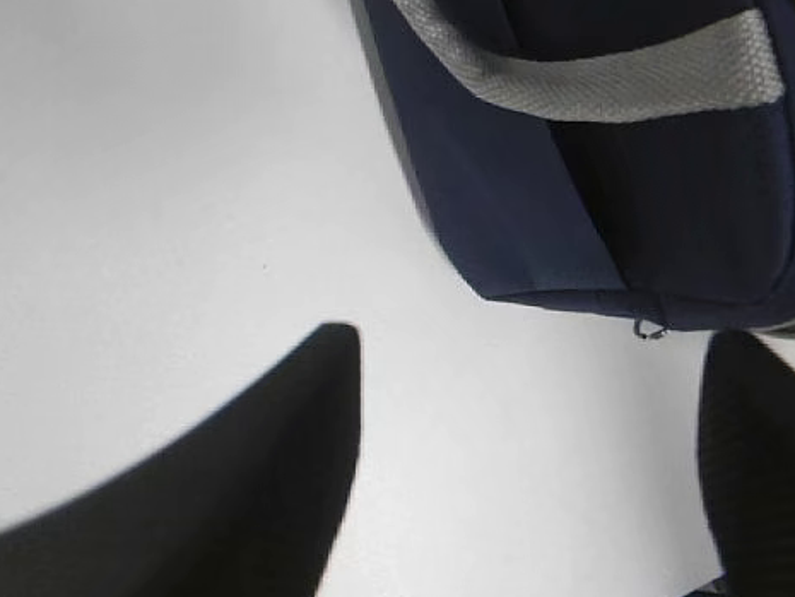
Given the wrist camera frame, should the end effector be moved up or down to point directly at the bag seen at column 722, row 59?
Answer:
up
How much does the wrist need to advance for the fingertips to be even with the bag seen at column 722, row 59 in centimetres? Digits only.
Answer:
5.7
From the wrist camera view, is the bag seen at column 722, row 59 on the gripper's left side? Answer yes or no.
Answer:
no
